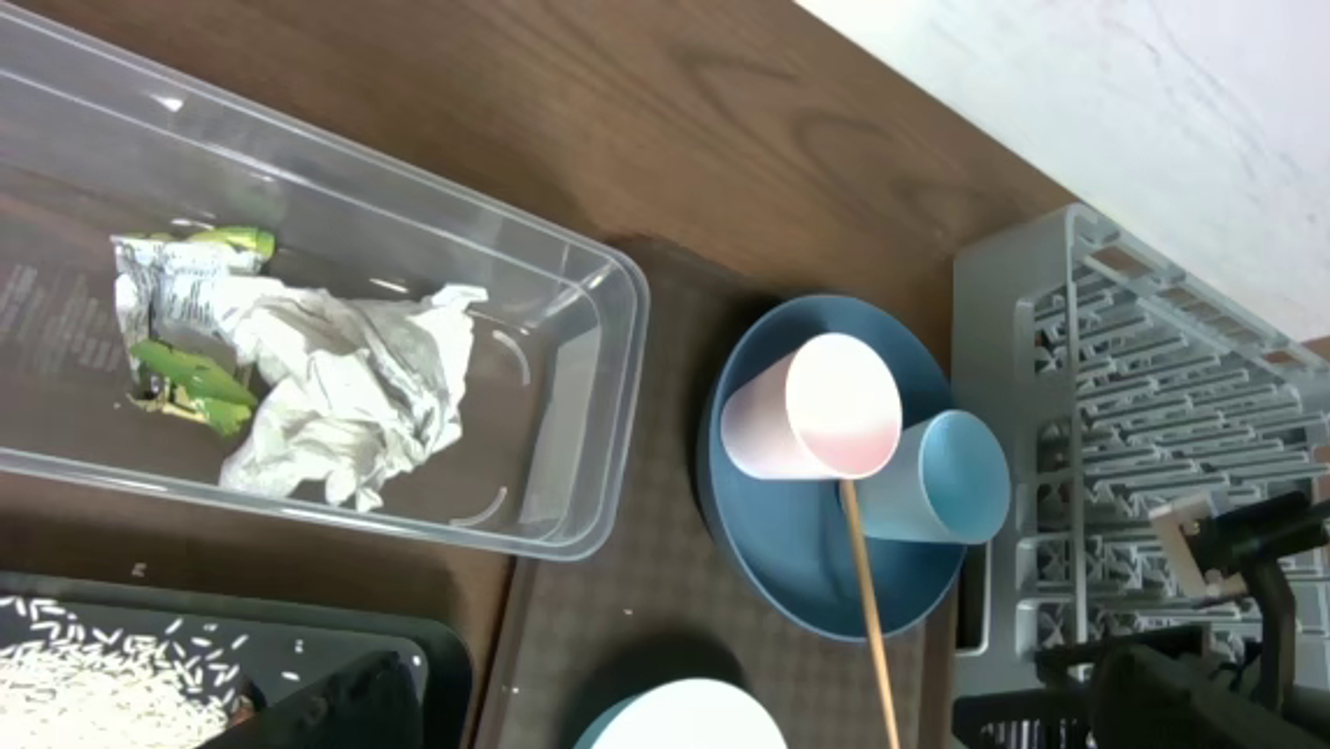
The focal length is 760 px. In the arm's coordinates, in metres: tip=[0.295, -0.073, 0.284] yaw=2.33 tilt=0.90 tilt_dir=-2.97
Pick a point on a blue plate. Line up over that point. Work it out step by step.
Blue plate: at (777, 524)
Spot straight below the gripper: (359, 629)
Error right in the image ≈ 0.220 m
Error up in the image ≈ 0.062 m
Image right, in the arm's axes = (cos(yaw), sin(yaw)) = (cos(2.33), sin(2.33)) = (-0.688, 0.725)
Image up, in the arm's axes = (-sin(yaw), cos(yaw)) = (-0.725, -0.688)
Move = error right × image right + error up × image up = 0.220 × (-0.688, 0.725) + 0.062 × (-0.725, -0.688) = (-0.196, 0.117) m
Goal = tip + move = (0.295, -0.073) + (-0.196, 0.117) = (0.099, 0.044) m
Length of the move = √((-0.196)² + 0.117²) = 0.228 m
Lined up before moving (within 0.02 m)? 0.228 ≥ 0.02, so no
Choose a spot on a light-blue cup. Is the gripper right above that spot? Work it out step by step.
Light-blue cup: at (938, 496)
Spot straight below the gripper: (359, 629)
Error right in the image ≈ 0.293 m
Error up in the image ≈ 0.079 m
Image right, in the arm's axes = (cos(yaw), sin(yaw)) = (cos(2.33), sin(2.33)) = (-0.688, 0.725)
Image up, in the arm's axes = (-sin(yaw), cos(yaw)) = (-0.725, -0.688)
Move = error right × image right + error up × image up = 0.293 × (-0.688, 0.725) + 0.079 × (-0.725, -0.688) = (-0.259, 0.158) m
Goal = tip + move = (0.295, -0.073) + (-0.259, 0.158) = (0.036, 0.085) m
Length of the move = √((-0.259)² + 0.158²) = 0.303 m
Lined up (within 0.02 m)? 0.303 ≥ 0.02, so no
